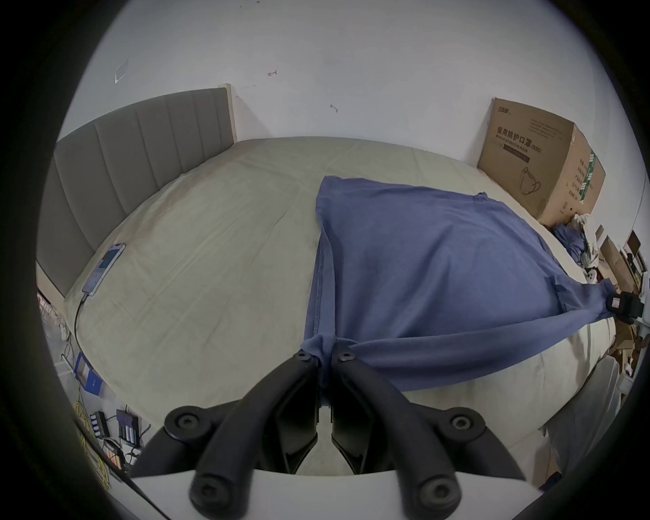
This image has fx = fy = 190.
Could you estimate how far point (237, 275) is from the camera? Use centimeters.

Maybe 23.6 cm.

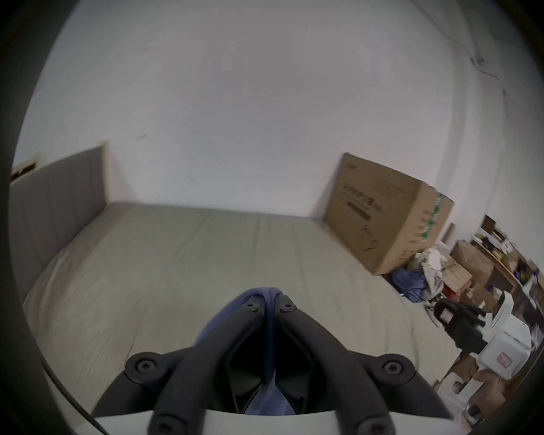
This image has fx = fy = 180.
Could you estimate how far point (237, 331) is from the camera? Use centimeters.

Maybe 6.7 cm.

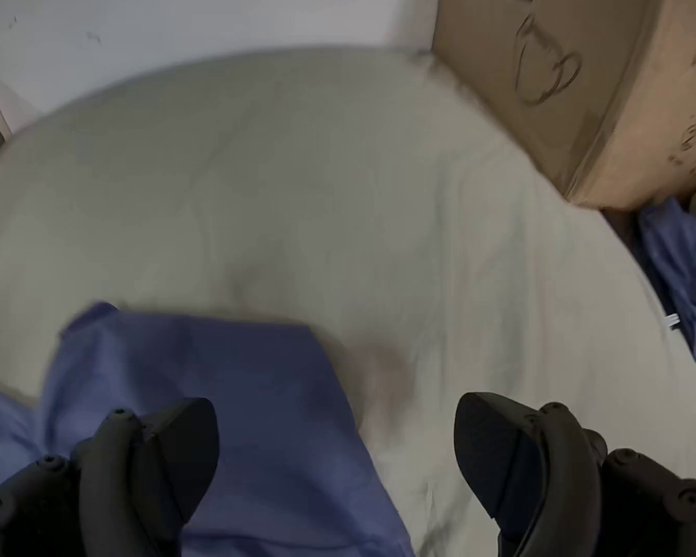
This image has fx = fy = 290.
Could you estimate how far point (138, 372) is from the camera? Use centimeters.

Maybe 13.5 cm.

